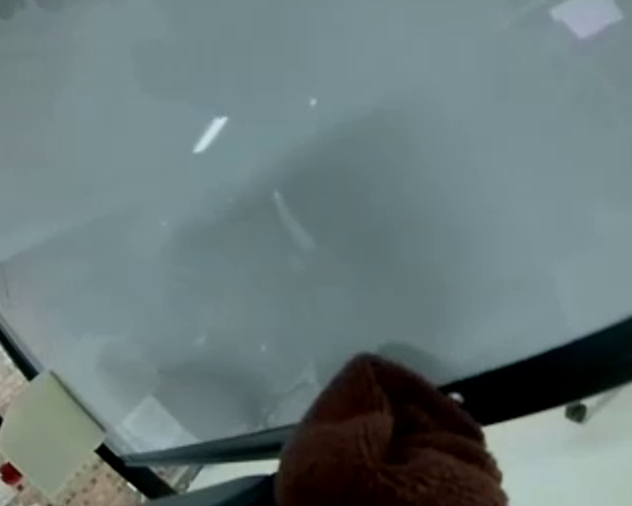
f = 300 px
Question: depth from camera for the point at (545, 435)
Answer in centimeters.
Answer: It's 66.9 cm away.

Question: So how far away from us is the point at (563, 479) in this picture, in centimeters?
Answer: Roughly 55.1 cm from the viewpoint.

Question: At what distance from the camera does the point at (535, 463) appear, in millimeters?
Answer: Around 622 mm.

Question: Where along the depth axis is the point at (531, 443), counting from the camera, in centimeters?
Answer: Roughly 67.3 cm from the viewpoint.

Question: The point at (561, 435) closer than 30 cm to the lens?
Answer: No.

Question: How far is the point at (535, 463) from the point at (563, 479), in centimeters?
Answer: Looks like 9.7 cm.

